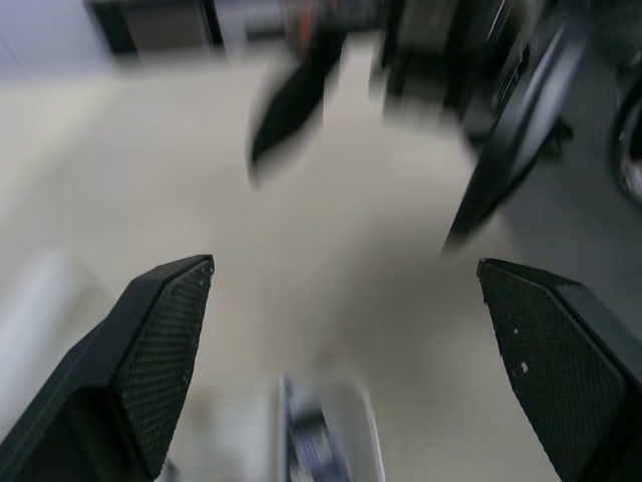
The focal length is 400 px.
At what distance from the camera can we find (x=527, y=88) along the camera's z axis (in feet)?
0.410

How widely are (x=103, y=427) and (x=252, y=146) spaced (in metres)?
0.156

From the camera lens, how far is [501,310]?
0.302 ft

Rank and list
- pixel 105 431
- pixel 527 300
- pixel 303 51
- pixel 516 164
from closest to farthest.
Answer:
1. pixel 105 431
2. pixel 527 300
3. pixel 516 164
4. pixel 303 51

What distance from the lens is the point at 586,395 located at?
6.3cm

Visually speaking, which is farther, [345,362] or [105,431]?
[345,362]

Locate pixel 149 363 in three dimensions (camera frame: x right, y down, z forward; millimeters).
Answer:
(-29, 20, 66)

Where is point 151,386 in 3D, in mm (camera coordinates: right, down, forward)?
(-29, 24, 67)

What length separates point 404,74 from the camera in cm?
15.8

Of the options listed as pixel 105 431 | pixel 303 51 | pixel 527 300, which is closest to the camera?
pixel 105 431

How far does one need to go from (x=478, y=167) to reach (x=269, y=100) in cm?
10.9

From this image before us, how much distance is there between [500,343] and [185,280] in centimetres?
7.3

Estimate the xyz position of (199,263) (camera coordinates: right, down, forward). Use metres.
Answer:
(-0.030, 0.005, 0.097)

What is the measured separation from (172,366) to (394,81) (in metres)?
0.138

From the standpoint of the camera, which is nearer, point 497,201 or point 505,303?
point 505,303

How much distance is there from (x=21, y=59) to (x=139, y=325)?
3.476 feet

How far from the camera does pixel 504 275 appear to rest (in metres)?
0.091

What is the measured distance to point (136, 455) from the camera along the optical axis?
0.063 meters

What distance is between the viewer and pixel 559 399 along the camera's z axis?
0.069m

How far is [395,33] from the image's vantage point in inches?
5.75

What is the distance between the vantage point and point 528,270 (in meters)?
0.089

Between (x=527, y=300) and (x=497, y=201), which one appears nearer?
(x=527, y=300)
